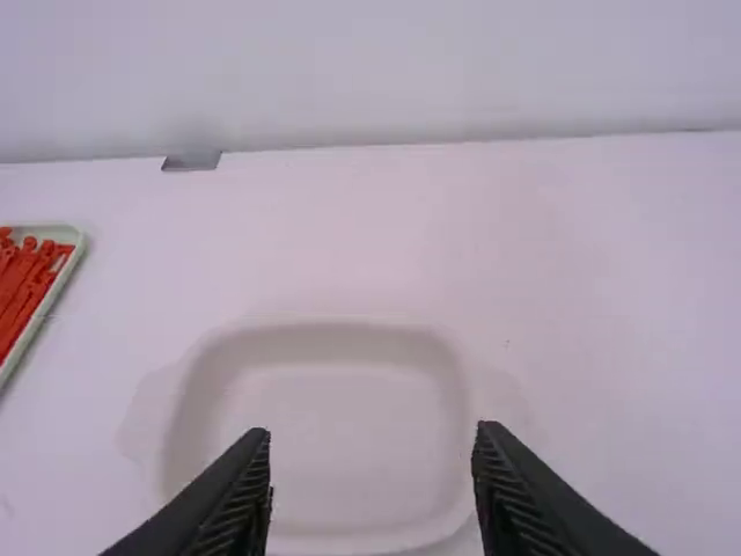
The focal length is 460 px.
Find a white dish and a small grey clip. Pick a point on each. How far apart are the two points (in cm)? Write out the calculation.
White dish: pixel (314, 423), depth ≈ 30.8 cm
Small grey clip: pixel (191, 162), depth ≈ 52.4 cm
Difference across the image ≈ 29.0 cm
Depth difference = 52.4 − 30.8 = 21.6 cm
Total distance = √(difference across the image² + depth difference²) = √(29.0² + 21.6²) = 36.2 cm
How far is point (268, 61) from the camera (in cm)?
46.1
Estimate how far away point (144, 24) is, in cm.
43.7
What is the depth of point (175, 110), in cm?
50.5
